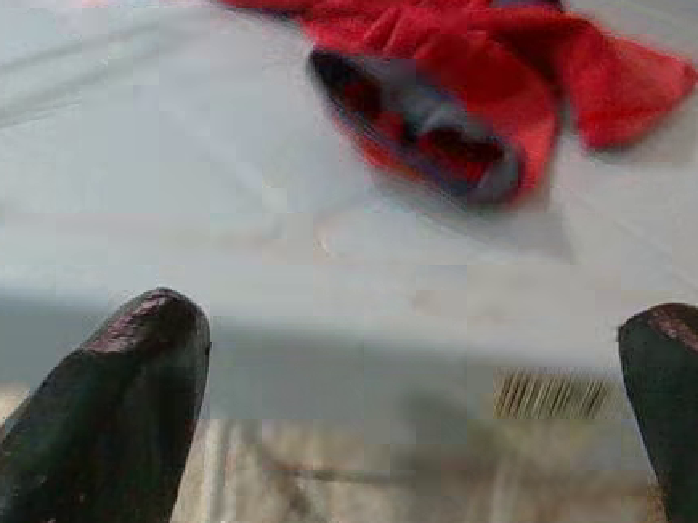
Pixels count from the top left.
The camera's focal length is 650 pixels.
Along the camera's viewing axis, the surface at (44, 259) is 15 cm out.
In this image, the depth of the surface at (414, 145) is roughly 20 cm.
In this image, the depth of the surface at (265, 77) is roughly 25 cm.
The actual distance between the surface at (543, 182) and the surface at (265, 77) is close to 11 cm.
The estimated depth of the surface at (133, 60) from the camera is 25 cm.
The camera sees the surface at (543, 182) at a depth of 21 cm.
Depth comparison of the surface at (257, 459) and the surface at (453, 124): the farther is the surface at (257, 459).
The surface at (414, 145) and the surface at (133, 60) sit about 12 cm from each other.
